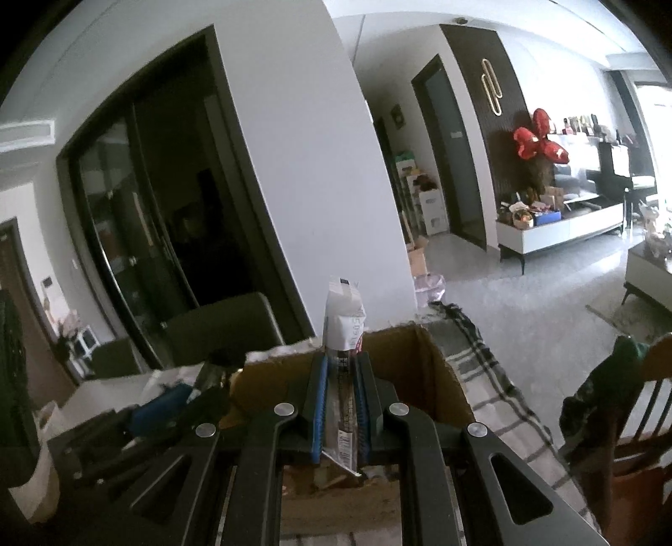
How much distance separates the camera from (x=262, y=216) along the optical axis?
1.168 m

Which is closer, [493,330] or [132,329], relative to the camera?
[493,330]

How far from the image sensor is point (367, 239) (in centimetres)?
125.1

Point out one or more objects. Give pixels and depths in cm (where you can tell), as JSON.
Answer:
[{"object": "wooden chair", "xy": [639, 420]}, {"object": "thin white snack packet", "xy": [345, 319], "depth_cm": 11.7}]

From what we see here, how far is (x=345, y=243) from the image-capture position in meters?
1.251

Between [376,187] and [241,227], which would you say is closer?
[376,187]

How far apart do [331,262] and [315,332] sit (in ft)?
1.373

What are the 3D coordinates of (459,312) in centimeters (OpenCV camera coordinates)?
(22.4, 4.4, 45.0)

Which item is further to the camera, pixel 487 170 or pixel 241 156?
pixel 487 170

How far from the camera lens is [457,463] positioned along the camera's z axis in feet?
0.194

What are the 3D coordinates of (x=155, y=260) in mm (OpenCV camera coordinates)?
(-1173, -183, 1336)

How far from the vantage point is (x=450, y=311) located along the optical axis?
45.6 cm

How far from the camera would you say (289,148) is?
3.456 ft

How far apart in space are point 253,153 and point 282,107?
0.856ft

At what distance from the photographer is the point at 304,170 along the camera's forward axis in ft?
3.611

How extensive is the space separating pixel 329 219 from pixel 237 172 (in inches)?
22.00

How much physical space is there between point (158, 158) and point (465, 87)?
237.0 cm

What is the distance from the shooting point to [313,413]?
7.6 cm
